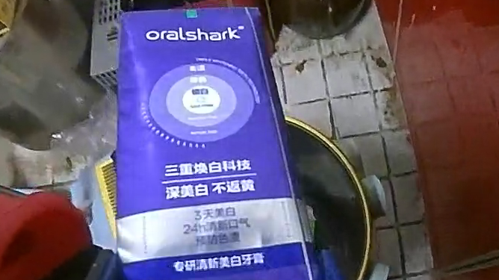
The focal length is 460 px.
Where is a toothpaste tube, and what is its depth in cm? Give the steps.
Location: (212, 197)
Edges: (117, 211), (302, 205)
Apparent size = sqrt((302 - 117)**2 + (211 - 205)**2) = 185 px
Real size ~ 4.8 cm
Distance = focal length * real size / apparent size = 460 * 4.8 / 185 = 11.9 cm
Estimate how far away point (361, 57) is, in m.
0.97
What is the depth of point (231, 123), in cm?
12.4
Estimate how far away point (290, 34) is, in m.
1.04
